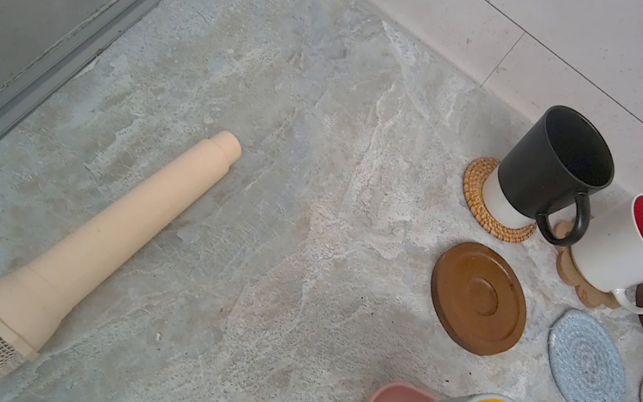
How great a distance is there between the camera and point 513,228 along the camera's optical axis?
0.439m

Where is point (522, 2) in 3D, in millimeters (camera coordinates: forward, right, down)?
(503, 253, -227)

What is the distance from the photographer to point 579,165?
400 millimetres

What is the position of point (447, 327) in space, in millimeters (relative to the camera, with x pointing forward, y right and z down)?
(352, 121, 115)

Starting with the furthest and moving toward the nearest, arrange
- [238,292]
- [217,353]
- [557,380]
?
[557,380], [238,292], [217,353]

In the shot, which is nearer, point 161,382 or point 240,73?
point 161,382

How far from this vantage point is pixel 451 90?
1.734 feet

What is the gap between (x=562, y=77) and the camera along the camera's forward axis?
1.750 feet

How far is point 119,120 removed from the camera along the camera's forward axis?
0.357 m

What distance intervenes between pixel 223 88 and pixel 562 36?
42.4 cm

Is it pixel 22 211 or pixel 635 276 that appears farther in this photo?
pixel 635 276

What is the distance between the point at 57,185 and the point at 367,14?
407 millimetres

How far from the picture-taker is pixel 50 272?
248 mm

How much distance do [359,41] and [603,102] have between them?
346 mm

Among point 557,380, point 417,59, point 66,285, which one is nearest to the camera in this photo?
point 66,285

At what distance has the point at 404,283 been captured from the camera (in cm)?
36.7

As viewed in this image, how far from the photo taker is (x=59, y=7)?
41.8 centimetres

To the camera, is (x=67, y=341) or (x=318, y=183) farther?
(x=318, y=183)

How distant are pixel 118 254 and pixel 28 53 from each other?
0.793ft

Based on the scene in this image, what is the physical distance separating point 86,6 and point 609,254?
0.604 metres

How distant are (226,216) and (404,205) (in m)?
0.183

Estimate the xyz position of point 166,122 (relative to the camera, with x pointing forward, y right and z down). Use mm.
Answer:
(370, -136, -61)

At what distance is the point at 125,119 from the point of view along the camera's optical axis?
0.358 meters
